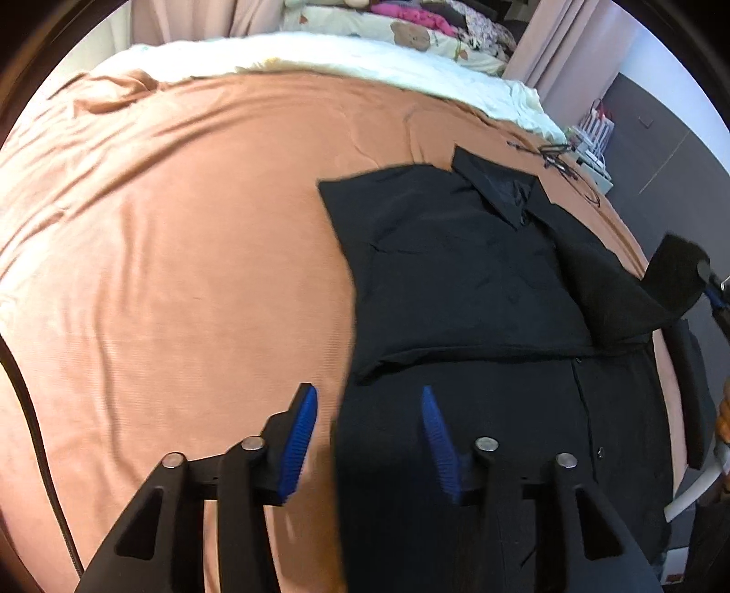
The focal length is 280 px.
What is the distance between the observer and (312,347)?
0.187 m

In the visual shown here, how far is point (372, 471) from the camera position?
0.148m

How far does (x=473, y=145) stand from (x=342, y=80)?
0.329 meters

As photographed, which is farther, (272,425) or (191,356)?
(191,356)

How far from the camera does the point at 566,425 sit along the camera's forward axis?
0.630ft

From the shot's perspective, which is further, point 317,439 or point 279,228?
point 279,228

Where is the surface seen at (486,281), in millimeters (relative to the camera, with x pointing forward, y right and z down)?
(220, 100, -29)

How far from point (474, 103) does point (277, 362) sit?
0.792 meters

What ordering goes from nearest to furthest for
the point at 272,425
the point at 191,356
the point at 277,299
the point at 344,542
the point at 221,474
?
the point at 221,474 < the point at 272,425 < the point at 344,542 < the point at 191,356 < the point at 277,299

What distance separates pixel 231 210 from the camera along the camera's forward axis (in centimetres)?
22.8

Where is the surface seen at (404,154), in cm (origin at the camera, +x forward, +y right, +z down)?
(34.3, 5.3, -22.5)

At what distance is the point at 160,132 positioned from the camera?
0.875ft

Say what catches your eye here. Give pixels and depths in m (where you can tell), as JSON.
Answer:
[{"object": "white blanket", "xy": [319, 54]}, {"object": "large black button shirt", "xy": [461, 273], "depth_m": 0.217}, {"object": "orange bed cover", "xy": [182, 227], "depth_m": 0.206}, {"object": "lifted sleeve", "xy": [666, 283]}]

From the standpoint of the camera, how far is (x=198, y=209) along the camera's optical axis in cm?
22.0

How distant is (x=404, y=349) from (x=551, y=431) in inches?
6.08

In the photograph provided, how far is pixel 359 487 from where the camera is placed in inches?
5.60

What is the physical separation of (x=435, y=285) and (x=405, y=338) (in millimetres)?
51

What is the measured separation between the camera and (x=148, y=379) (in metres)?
0.144
